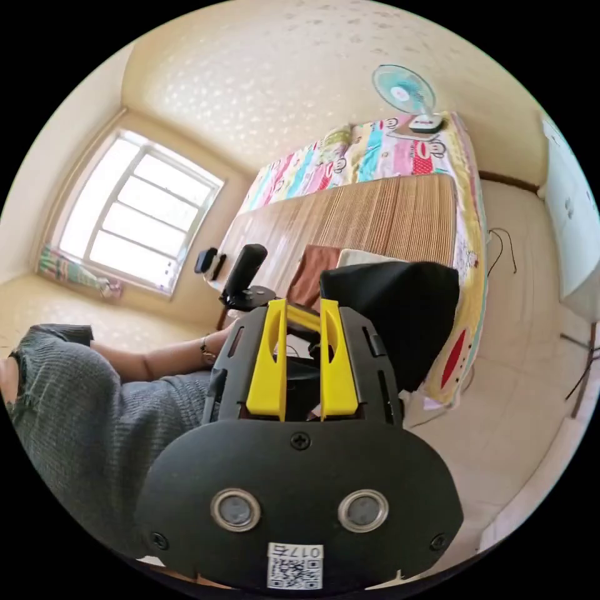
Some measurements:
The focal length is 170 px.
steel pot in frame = no
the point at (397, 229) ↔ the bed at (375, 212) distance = 0.156m
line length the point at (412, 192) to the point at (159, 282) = 2.652m
